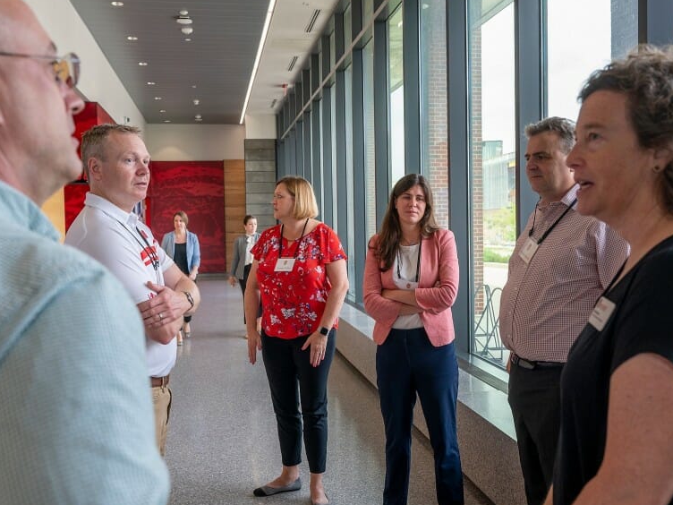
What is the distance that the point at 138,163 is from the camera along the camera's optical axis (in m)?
2.60

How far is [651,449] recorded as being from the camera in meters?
0.98

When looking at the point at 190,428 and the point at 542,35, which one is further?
the point at 190,428

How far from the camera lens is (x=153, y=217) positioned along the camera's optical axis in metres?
19.9

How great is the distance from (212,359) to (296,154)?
8.43 m

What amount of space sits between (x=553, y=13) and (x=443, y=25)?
181cm

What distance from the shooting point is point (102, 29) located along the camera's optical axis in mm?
9883

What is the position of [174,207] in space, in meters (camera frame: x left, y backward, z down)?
(5.01, -20.01, -1.39)

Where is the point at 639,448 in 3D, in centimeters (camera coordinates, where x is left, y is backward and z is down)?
(-46, -99, 30)

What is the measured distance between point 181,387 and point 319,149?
268 inches

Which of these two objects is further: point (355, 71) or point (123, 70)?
point (123, 70)

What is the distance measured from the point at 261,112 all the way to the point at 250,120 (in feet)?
1.44

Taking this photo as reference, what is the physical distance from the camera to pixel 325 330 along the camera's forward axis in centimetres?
346

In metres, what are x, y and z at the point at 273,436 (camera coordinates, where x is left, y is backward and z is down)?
(0.47, -4.80, 1.37)

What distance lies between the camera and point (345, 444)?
4.57 m

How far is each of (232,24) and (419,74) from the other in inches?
189

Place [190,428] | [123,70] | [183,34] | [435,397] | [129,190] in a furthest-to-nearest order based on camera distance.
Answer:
[123,70] → [183,34] → [190,428] → [435,397] → [129,190]

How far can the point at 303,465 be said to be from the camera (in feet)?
13.9

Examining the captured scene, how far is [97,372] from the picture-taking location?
606 mm

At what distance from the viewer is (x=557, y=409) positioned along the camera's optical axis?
2231 mm

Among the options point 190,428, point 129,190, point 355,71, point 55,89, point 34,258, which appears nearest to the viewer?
point 34,258

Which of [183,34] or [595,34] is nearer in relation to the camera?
[595,34]

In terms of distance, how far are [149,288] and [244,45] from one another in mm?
9580
